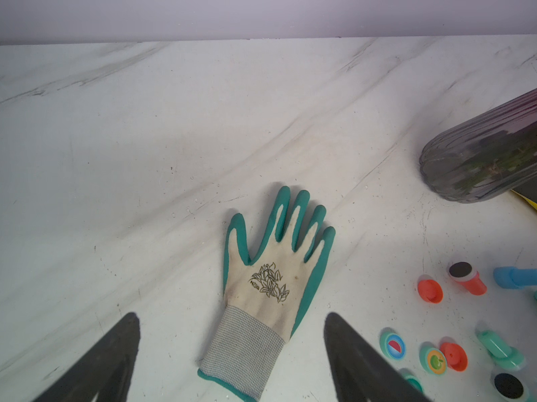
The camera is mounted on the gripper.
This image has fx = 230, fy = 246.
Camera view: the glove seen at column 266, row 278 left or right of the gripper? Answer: Right.
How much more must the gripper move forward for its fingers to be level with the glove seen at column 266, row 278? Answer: 13.4 centimetres.
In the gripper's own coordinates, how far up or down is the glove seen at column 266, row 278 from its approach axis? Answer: Down by 11.0 centimetres.
